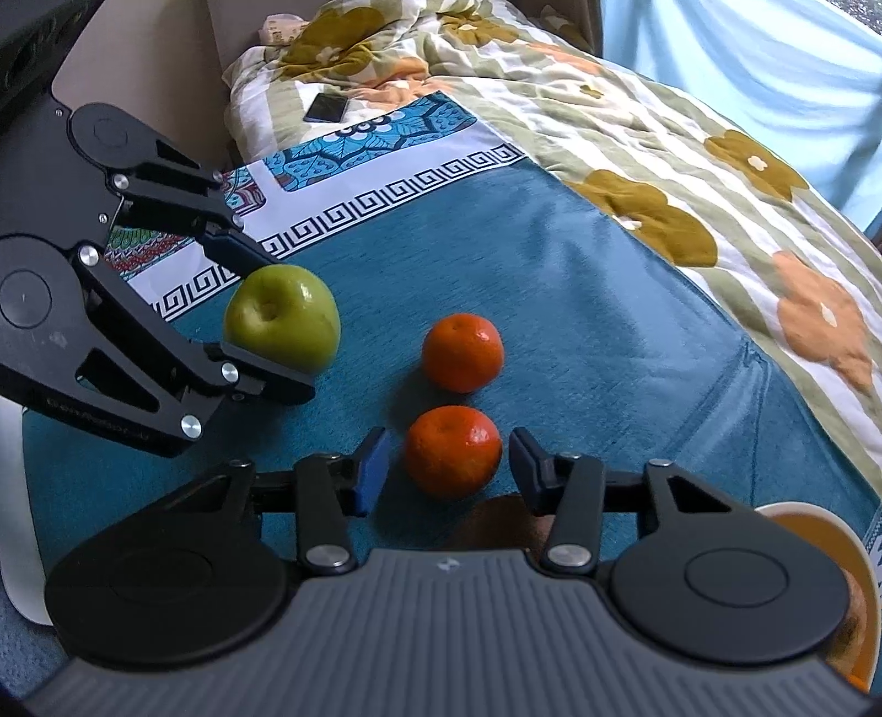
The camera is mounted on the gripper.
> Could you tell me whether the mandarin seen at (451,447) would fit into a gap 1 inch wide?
no
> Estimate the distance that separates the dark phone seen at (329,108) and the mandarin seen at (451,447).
33.5 inches
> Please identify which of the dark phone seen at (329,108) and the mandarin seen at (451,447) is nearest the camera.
the mandarin
